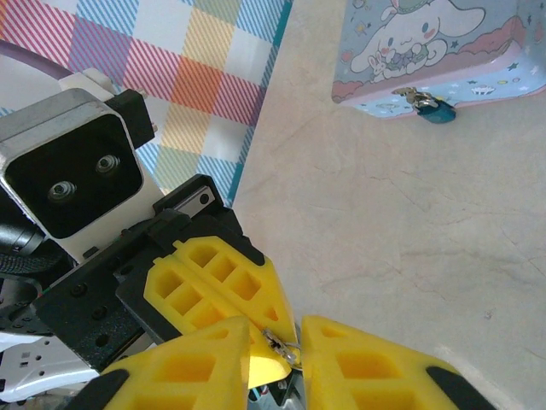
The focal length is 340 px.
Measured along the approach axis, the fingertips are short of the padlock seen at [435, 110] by 247 mm.
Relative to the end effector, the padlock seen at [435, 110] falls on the right.
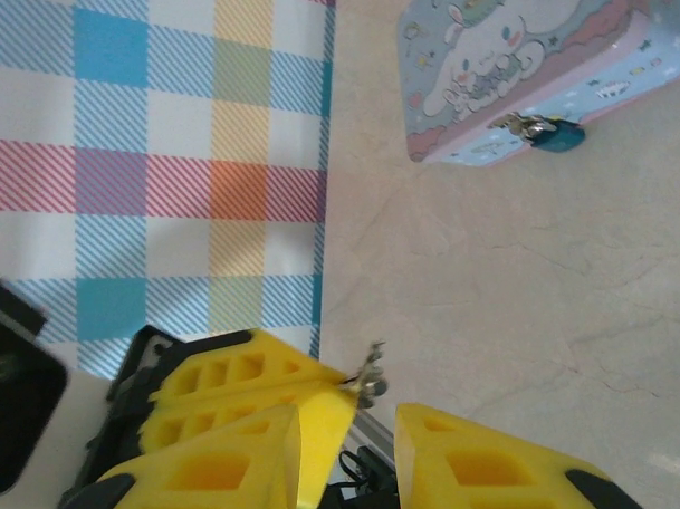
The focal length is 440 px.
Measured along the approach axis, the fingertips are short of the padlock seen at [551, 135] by 228 mm.
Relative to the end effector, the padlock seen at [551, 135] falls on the right.
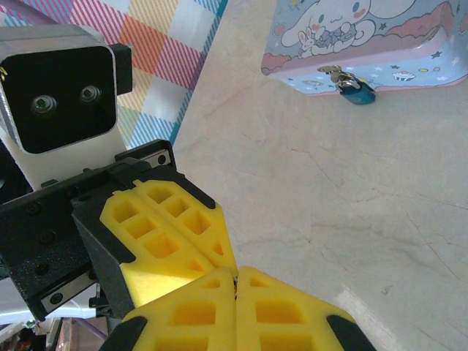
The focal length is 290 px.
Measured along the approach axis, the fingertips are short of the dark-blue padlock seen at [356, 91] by 214 mm.
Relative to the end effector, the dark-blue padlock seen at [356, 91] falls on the right.
